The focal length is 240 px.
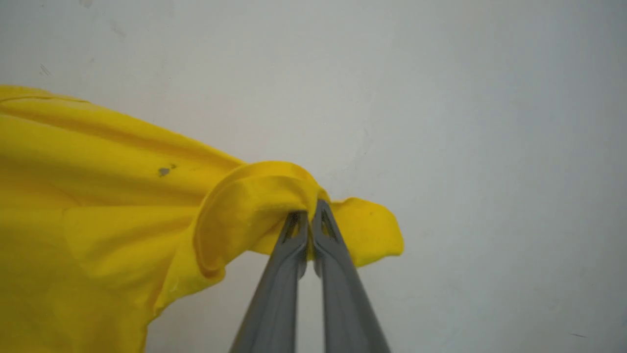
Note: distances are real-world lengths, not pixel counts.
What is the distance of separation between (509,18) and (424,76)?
0.142 m

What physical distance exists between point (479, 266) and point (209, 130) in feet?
1.191

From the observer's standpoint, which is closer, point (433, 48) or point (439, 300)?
point (433, 48)

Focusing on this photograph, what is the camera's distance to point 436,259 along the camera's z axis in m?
0.294

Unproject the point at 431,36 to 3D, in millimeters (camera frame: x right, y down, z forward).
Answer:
(123, -168, 251)

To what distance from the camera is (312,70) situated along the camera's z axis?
258 millimetres

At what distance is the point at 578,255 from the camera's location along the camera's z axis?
0.274 meters

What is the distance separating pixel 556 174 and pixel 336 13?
1.053 ft

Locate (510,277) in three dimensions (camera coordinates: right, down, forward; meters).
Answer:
(0.240, 0.101, 0.290)

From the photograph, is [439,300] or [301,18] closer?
[301,18]

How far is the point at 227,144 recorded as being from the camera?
0.284 meters

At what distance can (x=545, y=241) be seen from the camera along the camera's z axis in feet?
0.900

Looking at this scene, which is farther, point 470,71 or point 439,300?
point 439,300

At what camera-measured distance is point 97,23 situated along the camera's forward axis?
0.257 m

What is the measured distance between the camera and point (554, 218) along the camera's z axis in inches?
10.57

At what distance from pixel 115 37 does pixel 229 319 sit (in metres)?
0.387

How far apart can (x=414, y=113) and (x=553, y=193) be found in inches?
7.56

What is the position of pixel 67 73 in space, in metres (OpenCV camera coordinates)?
(-0.298, -0.148, 0.276)

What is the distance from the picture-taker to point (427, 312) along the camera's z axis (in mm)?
314

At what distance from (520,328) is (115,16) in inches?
24.30

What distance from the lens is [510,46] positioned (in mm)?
268
